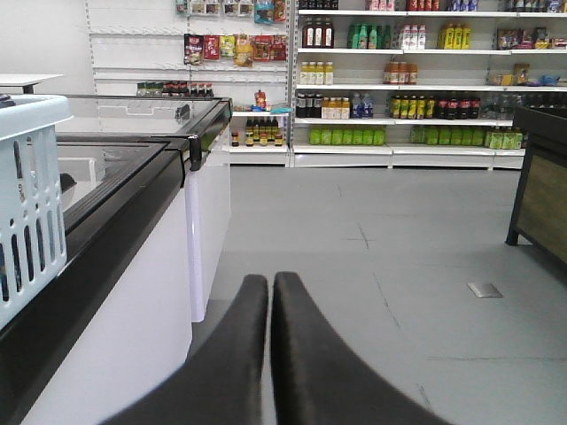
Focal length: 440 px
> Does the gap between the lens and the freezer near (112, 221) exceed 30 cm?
yes
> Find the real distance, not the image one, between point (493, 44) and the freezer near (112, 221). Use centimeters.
approximately 428.5 cm
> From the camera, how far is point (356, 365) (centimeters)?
approximately 7.7 cm
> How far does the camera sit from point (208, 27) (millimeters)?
approximately 3982 mm
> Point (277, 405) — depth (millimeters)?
approximately 108 mm
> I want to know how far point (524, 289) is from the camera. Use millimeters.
approximately 1997 mm
